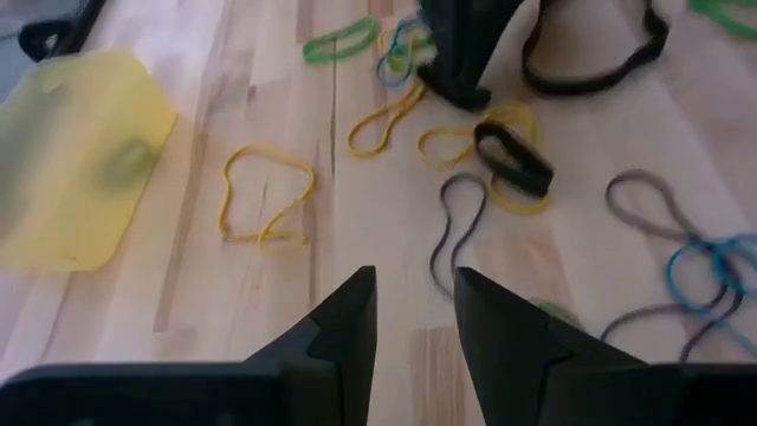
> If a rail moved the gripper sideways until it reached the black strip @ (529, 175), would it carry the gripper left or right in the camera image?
Right.
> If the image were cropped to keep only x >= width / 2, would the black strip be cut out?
No.
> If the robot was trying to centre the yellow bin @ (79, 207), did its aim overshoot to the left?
No.
